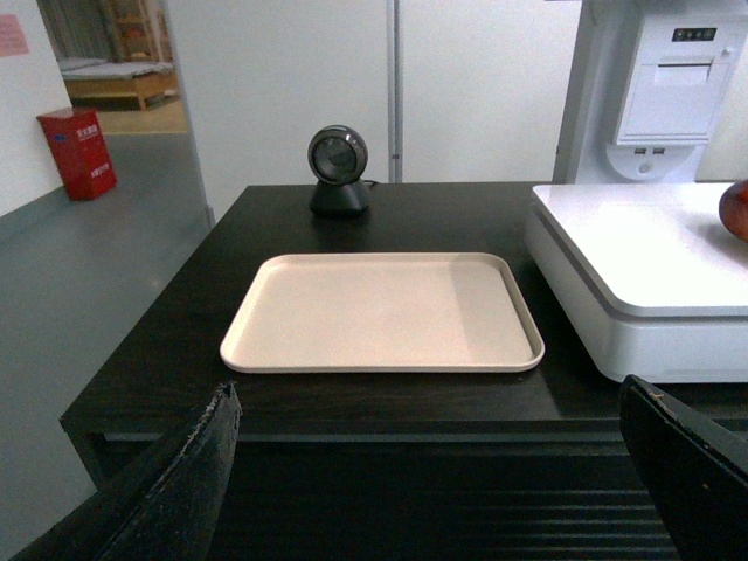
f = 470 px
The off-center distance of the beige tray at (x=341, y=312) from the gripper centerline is 0.054m left.
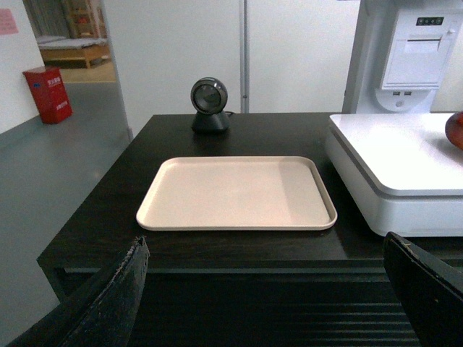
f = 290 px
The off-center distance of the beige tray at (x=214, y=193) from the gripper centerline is 0.049m left.
